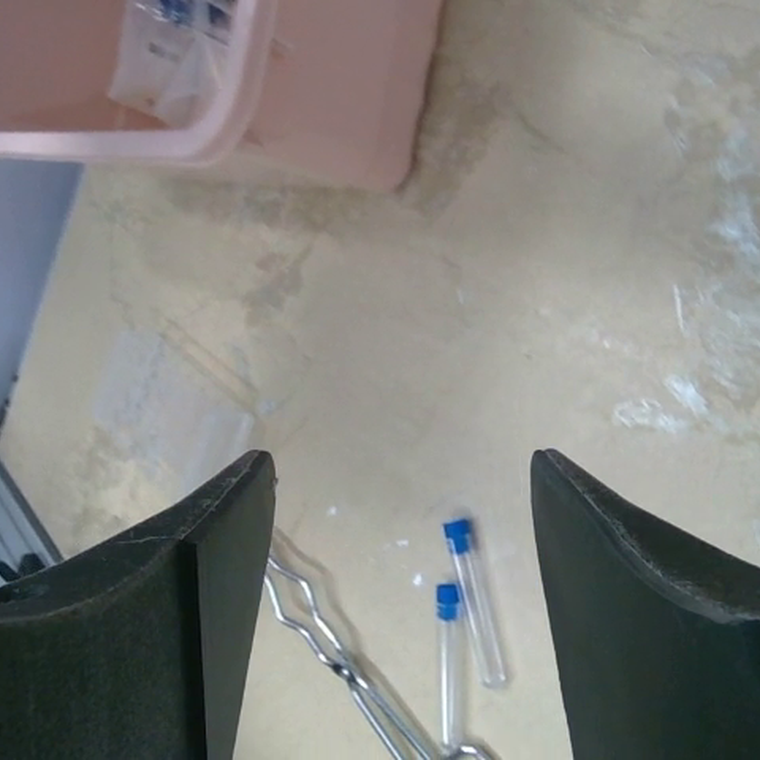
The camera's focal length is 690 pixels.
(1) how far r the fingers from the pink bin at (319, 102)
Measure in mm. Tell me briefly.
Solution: The pink bin at (319, 102) sits 218 mm from the gripper's fingertips.
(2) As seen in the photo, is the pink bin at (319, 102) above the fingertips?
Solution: Yes.
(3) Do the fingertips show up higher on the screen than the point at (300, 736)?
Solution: Yes.
